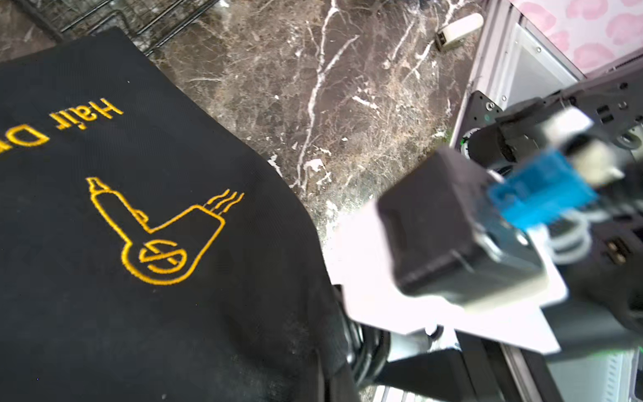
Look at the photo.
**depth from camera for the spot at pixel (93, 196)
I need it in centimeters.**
14.6 centimeters

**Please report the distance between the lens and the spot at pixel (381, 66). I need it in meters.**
0.412 meters

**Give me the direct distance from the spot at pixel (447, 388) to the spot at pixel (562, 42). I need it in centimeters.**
72.8 centimeters

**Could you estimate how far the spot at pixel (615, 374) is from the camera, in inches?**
20.3 inches

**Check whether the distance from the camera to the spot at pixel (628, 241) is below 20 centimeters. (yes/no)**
yes

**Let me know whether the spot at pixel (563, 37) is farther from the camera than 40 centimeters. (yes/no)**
yes

